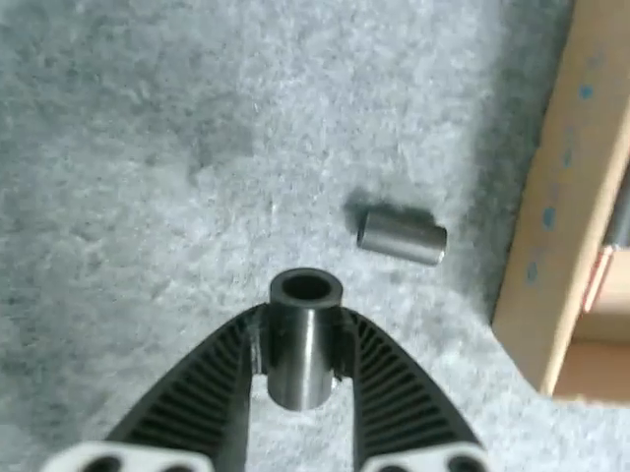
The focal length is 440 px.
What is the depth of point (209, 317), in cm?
20.3
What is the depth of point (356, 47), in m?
0.174
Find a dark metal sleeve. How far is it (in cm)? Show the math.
Pixel: (386, 233)
Edge pixels: (359, 226), (445, 247)
Size in pixels = √((445 − 359)² + (247 − 226)²) = 89 px
Real size ≈ 3.6 cm
Depth = focal length × real size ÷ size in pixels = 440 × 3.6 ÷ 89 = 17.8 cm
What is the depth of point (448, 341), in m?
0.206
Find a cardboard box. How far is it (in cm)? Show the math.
Pixel: (558, 192)
Edge pixels: (561, 59), (561, 396)
Size in pixels = 396 − 59 = 337 px
Real size ≈ 12.7 cm
Depth = focal length × real size ÷ size in pixels = 440 × 12.7 ÷ 337 = 16.6 cm
